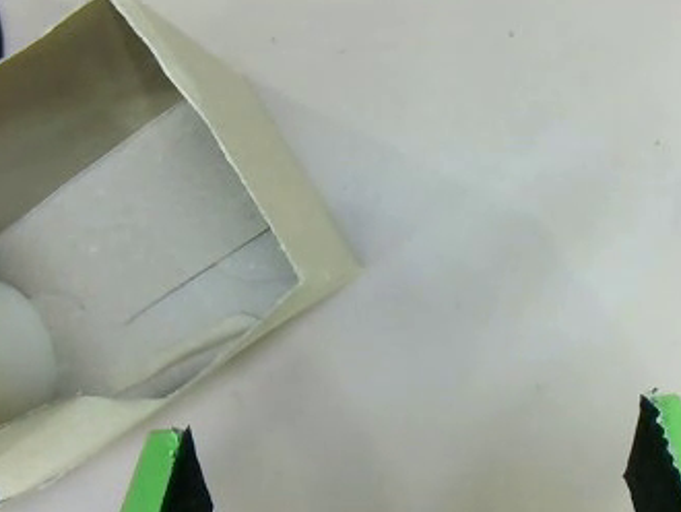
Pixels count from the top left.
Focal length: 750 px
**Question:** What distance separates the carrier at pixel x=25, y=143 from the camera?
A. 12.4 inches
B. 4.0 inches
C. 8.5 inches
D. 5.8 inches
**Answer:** C.

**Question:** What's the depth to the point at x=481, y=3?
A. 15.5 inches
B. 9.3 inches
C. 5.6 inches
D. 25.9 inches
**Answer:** B.

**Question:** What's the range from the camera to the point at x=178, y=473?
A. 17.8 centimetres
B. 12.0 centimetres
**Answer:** B.

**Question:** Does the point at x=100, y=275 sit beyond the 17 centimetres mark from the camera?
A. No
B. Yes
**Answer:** B.

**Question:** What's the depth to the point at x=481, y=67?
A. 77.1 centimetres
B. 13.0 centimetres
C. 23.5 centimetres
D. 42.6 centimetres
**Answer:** C.

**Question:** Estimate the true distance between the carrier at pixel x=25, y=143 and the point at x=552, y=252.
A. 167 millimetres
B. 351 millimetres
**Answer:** A.

